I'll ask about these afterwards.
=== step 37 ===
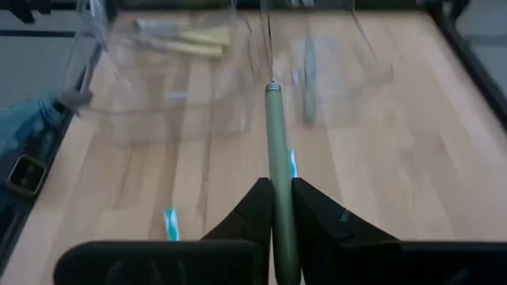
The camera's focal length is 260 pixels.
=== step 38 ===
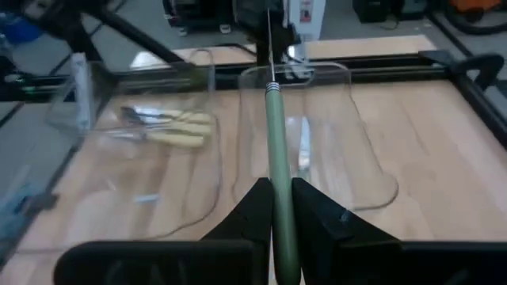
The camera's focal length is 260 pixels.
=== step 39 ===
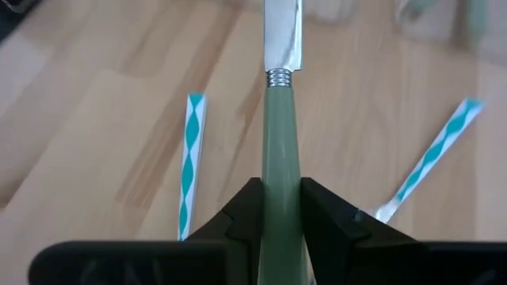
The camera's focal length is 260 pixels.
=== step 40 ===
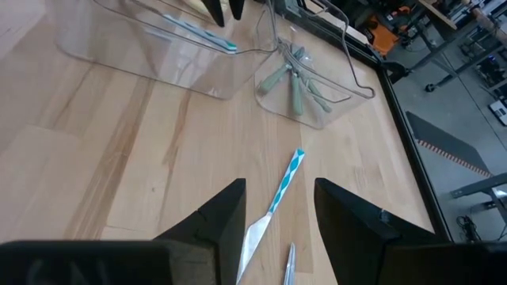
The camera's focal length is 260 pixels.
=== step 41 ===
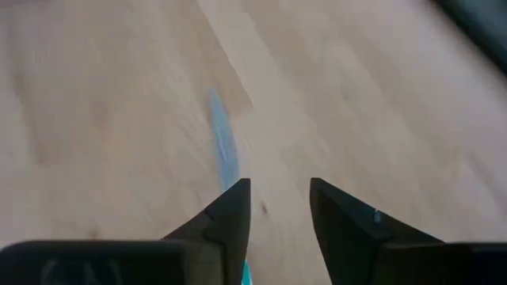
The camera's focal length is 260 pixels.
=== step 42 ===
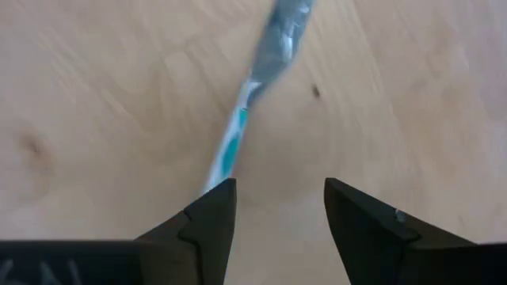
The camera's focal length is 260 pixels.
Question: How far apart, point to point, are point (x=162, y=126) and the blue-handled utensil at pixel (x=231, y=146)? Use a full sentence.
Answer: Measured point to point, point (x=162, y=126) and the blue-handled utensil at pixel (x=231, y=146) are 3.2cm apart.

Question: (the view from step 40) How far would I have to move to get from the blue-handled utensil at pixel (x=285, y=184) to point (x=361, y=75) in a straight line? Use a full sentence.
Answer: Point (x=361, y=75) lies at a distance from the blue-handled utensil at pixel (x=285, y=184) of about 45.2cm.

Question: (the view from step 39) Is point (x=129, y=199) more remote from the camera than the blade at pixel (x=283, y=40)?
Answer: Yes.

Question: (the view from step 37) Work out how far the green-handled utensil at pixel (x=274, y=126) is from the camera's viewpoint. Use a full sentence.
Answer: The estimated depth of the green-handled utensil at pixel (x=274, y=126) from the camera is 11.4cm.

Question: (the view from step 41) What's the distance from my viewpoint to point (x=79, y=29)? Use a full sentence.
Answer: Relative to the camera, point (x=79, y=29) sits at a depth of 26.7cm.

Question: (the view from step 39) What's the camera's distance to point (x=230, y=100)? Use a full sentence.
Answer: The distance from the camera to point (x=230, y=100) is 21.4cm.

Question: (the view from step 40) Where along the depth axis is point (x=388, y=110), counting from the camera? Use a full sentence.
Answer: Point (x=388, y=110) lies at roughly 63.2cm from the camera.

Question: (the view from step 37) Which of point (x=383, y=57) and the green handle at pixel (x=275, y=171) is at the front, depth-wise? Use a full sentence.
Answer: Checking point (x=383, y=57) against the green handle at pixel (x=275, y=171), the one with less depth is the green handle at pixel (x=275, y=171).

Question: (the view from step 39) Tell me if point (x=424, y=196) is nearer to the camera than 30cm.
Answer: Yes.

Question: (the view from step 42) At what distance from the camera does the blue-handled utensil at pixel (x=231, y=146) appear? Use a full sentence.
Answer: The photo places the blue-handled utensil at pixel (x=231, y=146) at a depth of 11.8cm.

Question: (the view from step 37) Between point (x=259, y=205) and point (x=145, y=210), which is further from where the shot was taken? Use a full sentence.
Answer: Comparing point (x=145, y=210) with point (x=259, y=205), the object at greater depth is point (x=145, y=210).

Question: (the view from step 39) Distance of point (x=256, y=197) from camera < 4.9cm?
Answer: No.

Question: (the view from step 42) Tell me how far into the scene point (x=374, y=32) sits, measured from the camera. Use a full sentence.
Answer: The distance between the lens and point (x=374, y=32) is 12.2cm.

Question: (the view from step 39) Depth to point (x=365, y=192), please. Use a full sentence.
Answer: The depth of point (x=365, y=192) is 19.0cm.

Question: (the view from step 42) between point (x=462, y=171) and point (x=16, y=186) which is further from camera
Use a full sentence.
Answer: From the camera's viewpoint, the farther of point (x=462, y=171) and point (x=16, y=186) is point (x=462, y=171).

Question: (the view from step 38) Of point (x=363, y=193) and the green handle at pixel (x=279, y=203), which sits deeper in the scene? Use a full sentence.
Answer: Between point (x=363, y=193) and the green handle at pixel (x=279, y=203), the more distant from the lens is point (x=363, y=193).

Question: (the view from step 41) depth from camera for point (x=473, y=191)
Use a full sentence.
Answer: Along the camera's viewing axis, point (x=473, y=191) is 24.1cm out.

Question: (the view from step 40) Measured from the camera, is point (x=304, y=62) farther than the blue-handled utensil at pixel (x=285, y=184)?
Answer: Yes.

